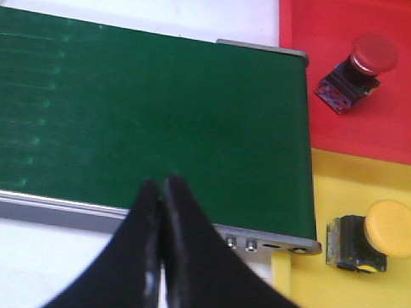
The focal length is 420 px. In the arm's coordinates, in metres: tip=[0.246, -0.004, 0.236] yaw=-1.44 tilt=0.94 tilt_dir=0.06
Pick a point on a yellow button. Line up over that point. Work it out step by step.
Yellow button: at (387, 230)
Where the gripper would land: (148, 298)
Offset right in the image: about 0.156 m
Offset up in the image: about 0.039 m
Image right, in the arm's axes = (cos(yaw), sin(yaw)) = (cos(-1.44), sin(-1.44)) = (0.130, -0.991)
Image up, in the arm's axes = (-sin(yaw), cos(yaw)) = (0.991, 0.130)
Move = offset right * image right + offset up * image up = 0.156 * (0.130, -0.991) + 0.039 * (0.991, 0.130) = (0.059, -0.150) m
Goal = tip + move = (0.246, -0.004) + (0.059, -0.150) = (0.305, -0.154) m
Distance to move = sqrt(0.059^2 + (-0.150)^2) = 0.161 m
Lined up before moving (within 0.02 m)? 0.161 >= 0.02, so no
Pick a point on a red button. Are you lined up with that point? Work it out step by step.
Red button: at (366, 61)
Where the gripper would land: (148, 298)
Offset right in the image: about 0.179 m
Offset up in the image: about 0.176 m
Image right, in the arm's axes = (cos(yaw), sin(yaw)) = (cos(-1.44), sin(-1.44)) = (0.130, -0.991)
Image up, in the arm's axes = (-sin(yaw), cos(yaw)) = (0.991, 0.130)
Move = offset right * image right + offset up * image up = 0.179 * (0.130, -0.991) + 0.176 * (0.991, 0.130) = (0.198, -0.155) m
Goal = tip + move = (0.246, -0.004) + (0.198, -0.155) = (0.444, -0.159) m
Distance to move = sqrt(0.198^2 + (-0.155)^2) = 0.251 m
Lined up (within 0.02 m)? 0.251 >= 0.02, so no
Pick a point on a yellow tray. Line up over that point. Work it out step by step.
Yellow tray: at (400, 184)
Where the gripper would land: (148, 298)
Offset right in the image: about 0.222 m
Offset up in the image: about 0.098 m
Image right, in the arm's axes = (cos(yaw), sin(yaw)) = (cos(-1.44), sin(-1.44)) = (0.130, -0.991)
Image up, in the arm's axes = (-sin(yaw), cos(yaw)) = (0.991, 0.130)
Move = offset right * image right + offset up * image up = 0.222 * (0.130, -0.991) + 0.098 * (0.991, 0.130) = (0.126, -0.207) m
Goal = tip + move = (0.246, -0.004) + (0.126, -0.207) = (0.372, -0.211) m
Distance to move = sqrt(0.126^2 + (-0.207)^2) = 0.242 m
Lined up before moving (within 0.02 m)? 0.242 >= 0.02, so no
